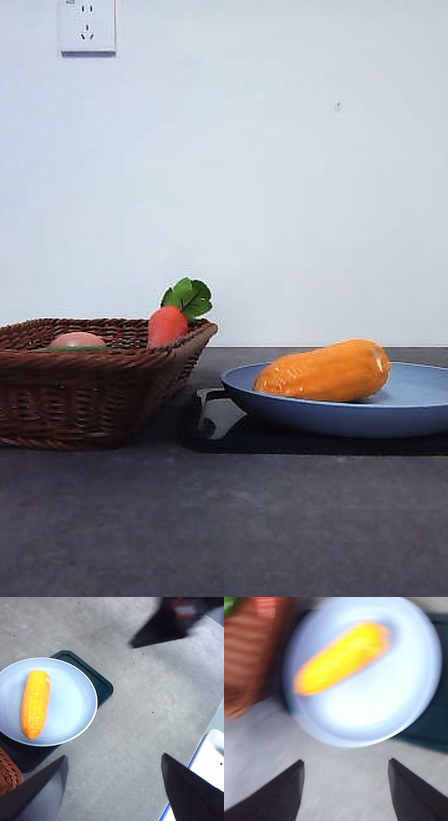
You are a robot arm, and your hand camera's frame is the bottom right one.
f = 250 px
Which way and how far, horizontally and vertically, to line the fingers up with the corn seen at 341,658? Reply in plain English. Needs 6 millimeters left and 19 millimeters up to point at the corn seen at 341,658.
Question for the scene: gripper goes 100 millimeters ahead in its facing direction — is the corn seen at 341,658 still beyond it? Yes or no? Yes
